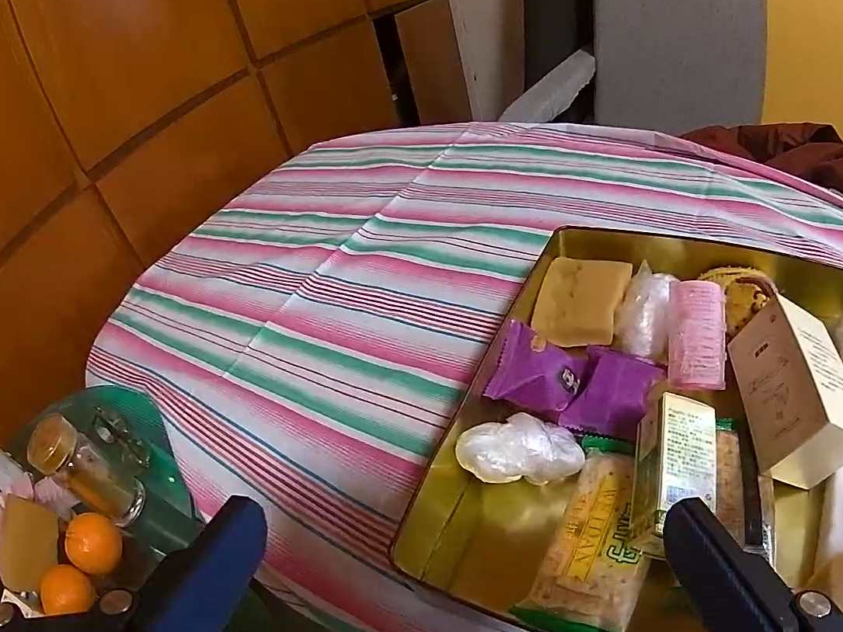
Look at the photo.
How wide must the gripper open to fit around the plastic bag at [515, 448], in metres? Roughly is fine. Use a full sentence. To fit around the plastic bag at [515, 448], the fingers should spread 0.03 meters.
From end to end, how long is the plastic bag at [515, 448], in metres? Roughly is fine. Use a full sentence. Measured end to end, the plastic bag at [515, 448] is approximately 0.07 meters.
Camera distance of the plastic bag at [515, 448], in metres? Roughly is fine. Tell me briefly. The depth at the plastic bag at [515, 448] is 0.23 meters.
